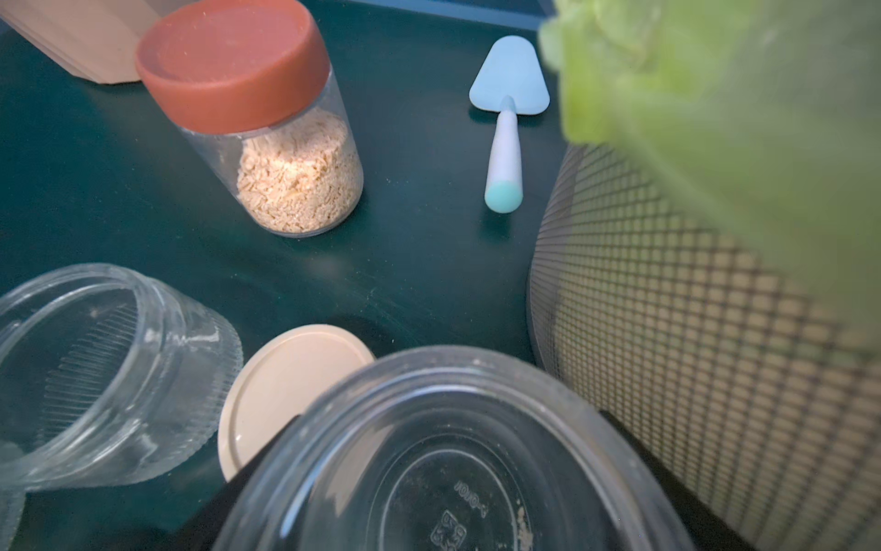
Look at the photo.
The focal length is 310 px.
Question: Moving a pointer leftward across the image, is the pale blue trowel reached after the rust-red lid at 231,60?
Answer: no

Question: Flicking between left and right images of a stereo camera here, which would appear to jump less: the beige lid at 313,354 or the pale blue trowel?
Answer: the pale blue trowel

Question: Which direction should a lid resting on the pale blue trowel be shifted in the image to cover the rust-red lid at 231,60 instead, right or left?
Answer: left

Question: If a horizontal line sweeps down the photo from its top edge, which would it touch first, the beige lid at 313,354 or the pale blue trowel?
Answer: the pale blue trowel

